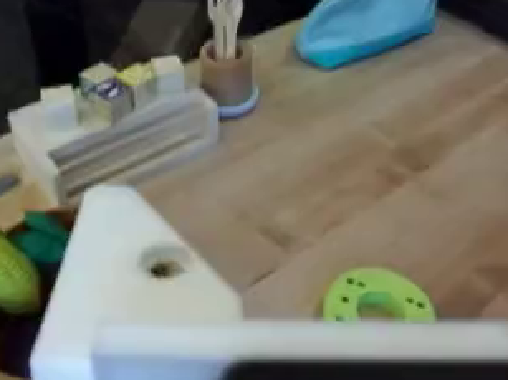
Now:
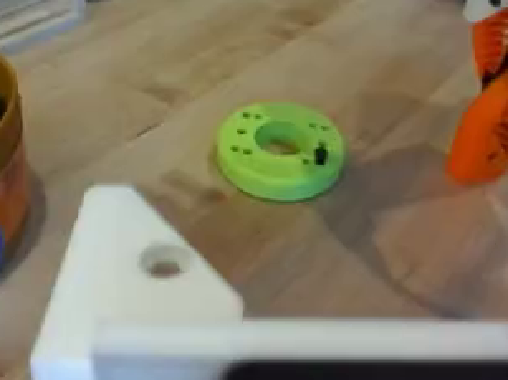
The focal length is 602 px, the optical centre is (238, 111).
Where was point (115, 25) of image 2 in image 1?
[241, 151]
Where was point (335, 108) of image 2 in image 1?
[433, 275]
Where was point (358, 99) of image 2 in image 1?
[455, 266]
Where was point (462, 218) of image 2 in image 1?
out of view
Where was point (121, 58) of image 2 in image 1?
[245, 191]
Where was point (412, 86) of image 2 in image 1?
out of view
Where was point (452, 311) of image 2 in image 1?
out of view
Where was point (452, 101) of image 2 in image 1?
out of view
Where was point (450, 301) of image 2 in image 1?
out of view
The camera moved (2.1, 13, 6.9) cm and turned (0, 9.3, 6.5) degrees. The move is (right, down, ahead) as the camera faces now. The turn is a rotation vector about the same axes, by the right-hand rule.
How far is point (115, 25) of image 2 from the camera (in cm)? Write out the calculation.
Same point in image 1: (241, 151)
Lens distortion: small
Without the rotation = (241, 151) rotated by (0, -9.3, -6.5) degrees = (147, 156)
Parallax in y = 156 - 25 = 131 px
Pixels from centre = 156 - 111 = 45 px
Depth = (focal length * move down - pixels from centre * move ahead) / parallax = (602 * 13 - 45 * 6.9) / 131 = (7826 - 310.5) / 131 = 7515.5 / 131 = 57.4 cm
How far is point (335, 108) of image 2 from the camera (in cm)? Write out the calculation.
Same point in image 1: (433, 275)
Lens distortion: small
Without the rotation = (433, 275) rotated by (0, -9.3, -6.5) degrees = (346, 252)
Parallax in y = 252 - 108 = 144 px
Pixels from centre = 252 - 111 = 141 px
Depth = (focal length * move down - pixels from centre * move ahead) / parallax = (602 * 13 - 141 * 6.9) / 144 = (7826 - 972.9) / 144 = 6853.1 / 144 = 47.6 cm
